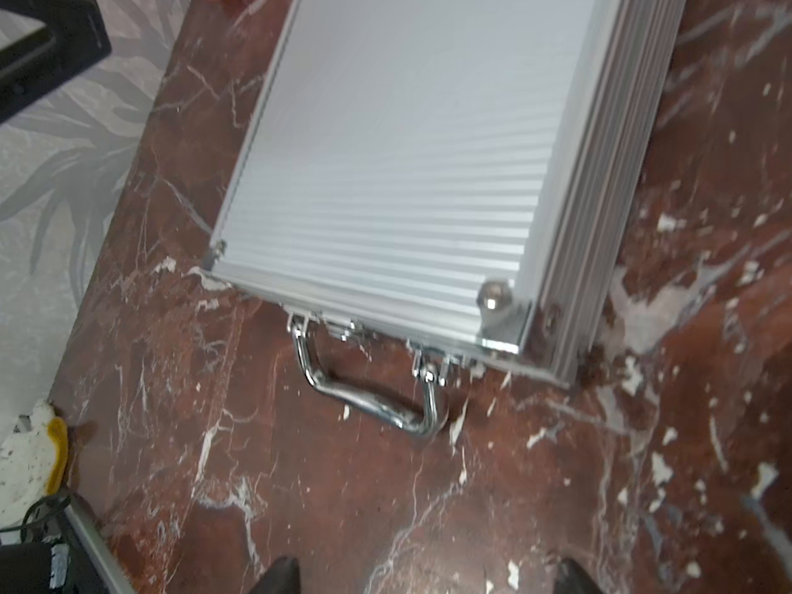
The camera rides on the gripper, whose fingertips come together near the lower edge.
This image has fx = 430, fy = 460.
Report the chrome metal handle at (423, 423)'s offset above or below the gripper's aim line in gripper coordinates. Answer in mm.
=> down 42
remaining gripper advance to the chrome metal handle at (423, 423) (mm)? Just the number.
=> 105
